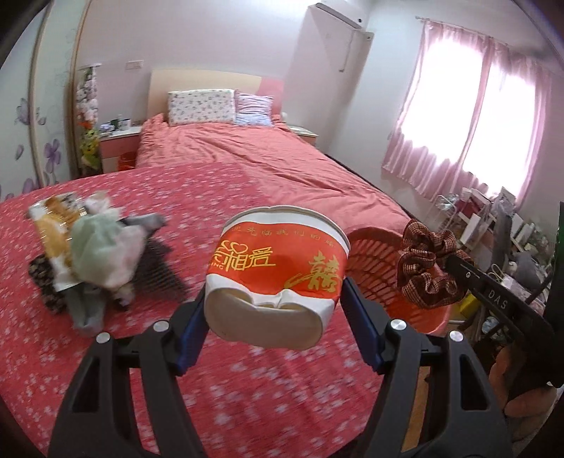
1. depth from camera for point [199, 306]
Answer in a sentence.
Seen from the camera, point [199, 306] lies at a depth of 3.5 in.
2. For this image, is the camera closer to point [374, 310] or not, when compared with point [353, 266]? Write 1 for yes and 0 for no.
1
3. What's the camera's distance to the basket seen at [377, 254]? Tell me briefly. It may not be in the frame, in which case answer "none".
The basket seen at [377, 254] sits 18.2 in from the camera.
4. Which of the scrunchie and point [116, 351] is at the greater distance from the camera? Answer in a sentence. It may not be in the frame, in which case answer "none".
Given the scrunchie and point [116, 351], the farther one from the lens is the scrunchie.
